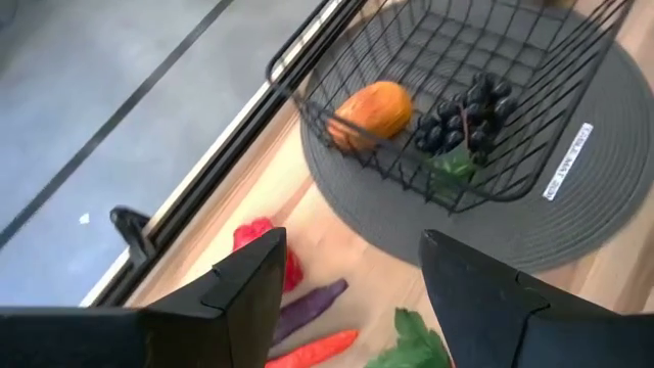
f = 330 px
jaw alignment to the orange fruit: Right 1.3 inches, up 0.6 inches.
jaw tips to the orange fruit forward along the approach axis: 9.2 inches.
